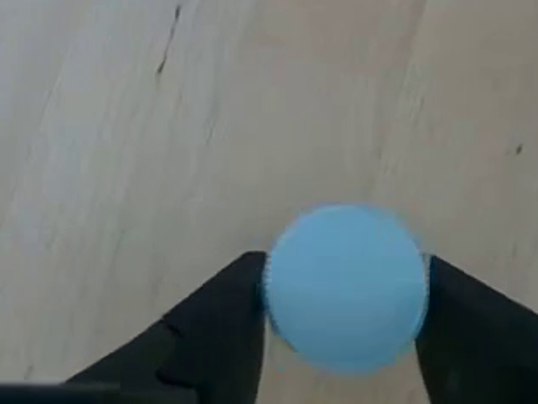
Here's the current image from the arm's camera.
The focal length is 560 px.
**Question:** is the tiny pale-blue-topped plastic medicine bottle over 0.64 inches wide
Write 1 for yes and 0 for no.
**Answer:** 1

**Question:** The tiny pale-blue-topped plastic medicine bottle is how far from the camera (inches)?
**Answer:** 3.6

